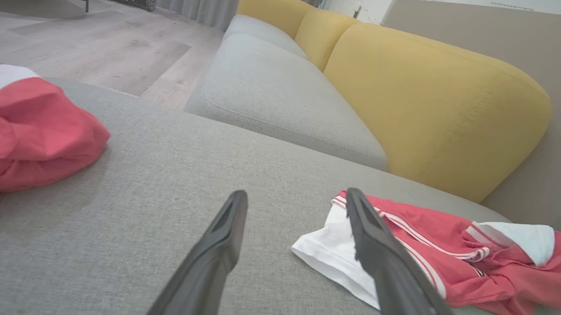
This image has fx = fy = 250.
What distance is the spot at (535,235) from the camera at?
A. 0.09 m
B. 0.31 m
C. 0.16 m
B. 0.31 m

closer to camera: the spot at (195,61) or the spot at (400,20)?
A. the spot at (195,61)
B. the spot at (400,20)
B. the spot at (400,20)

What depth would a depth sensor at the camera report for the spot at (511,104)?
A. 0.34 m
B. 0.56 m
C. 0.92 m
D. 0.21 m
B. 0.56 m

Compare the spot at (229,38) with the spot at (302,25): which one is closer to the camera?
A. the spot at (229,38)
B. the spot at (302,25)
A. the spot at (229,38)

How far is the spot at (17,172) from where the picture was taken?
A. 0.12 m
B. 0.08 m
C. 0.05 m
D. 0.17 m
D. 0.17 m

